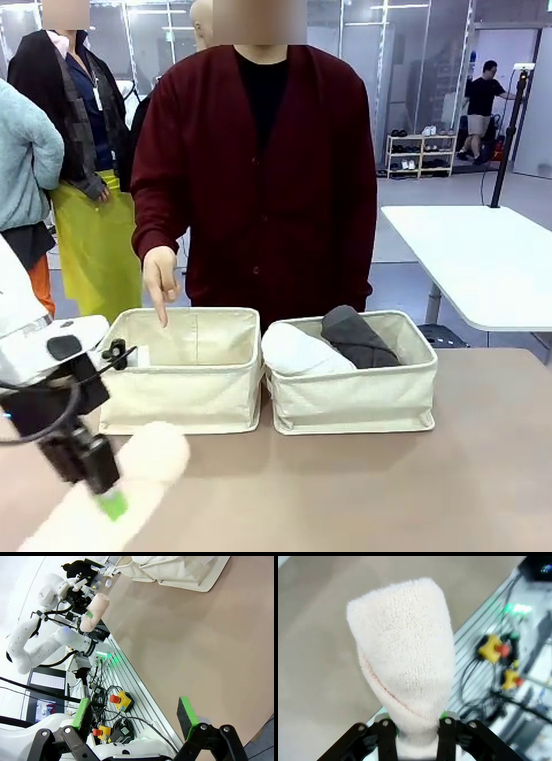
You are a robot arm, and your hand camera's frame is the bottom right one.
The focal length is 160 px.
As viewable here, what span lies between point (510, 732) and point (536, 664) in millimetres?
424

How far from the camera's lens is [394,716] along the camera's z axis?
101 millimetres

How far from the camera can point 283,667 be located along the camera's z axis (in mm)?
194

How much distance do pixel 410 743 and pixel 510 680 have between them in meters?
0.63

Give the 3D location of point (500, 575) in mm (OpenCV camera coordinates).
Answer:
(218, -219, 313)

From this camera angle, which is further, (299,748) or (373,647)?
(299,748)

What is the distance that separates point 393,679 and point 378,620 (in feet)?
0.12

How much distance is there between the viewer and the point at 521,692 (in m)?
0.67

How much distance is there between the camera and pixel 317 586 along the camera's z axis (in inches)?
7.34

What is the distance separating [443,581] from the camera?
26.2cm

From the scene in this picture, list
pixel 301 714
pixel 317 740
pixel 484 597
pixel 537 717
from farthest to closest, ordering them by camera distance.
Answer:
pixel 537 717 → pixel 484 597 → pixel 317 740 → pixel 301 714

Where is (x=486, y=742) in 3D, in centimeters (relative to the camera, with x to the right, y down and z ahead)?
(4.4, 5.0, 8.0)

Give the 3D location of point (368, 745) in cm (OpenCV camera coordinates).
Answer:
(-3.2, 5.9, 9.3)

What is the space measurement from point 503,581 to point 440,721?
0.39 meters

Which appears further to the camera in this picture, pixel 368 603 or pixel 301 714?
pixel 301 714

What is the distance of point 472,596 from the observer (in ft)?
0.97

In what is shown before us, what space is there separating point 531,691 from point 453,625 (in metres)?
0.78

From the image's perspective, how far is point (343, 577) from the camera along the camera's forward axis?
19.8 cm

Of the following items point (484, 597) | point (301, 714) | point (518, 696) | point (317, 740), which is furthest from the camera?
point (518, 696)

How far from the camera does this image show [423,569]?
243 mm

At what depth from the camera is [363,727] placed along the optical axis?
0.312 feet

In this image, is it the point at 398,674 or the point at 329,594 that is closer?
the point at 398,674

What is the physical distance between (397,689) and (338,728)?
9.72 inches
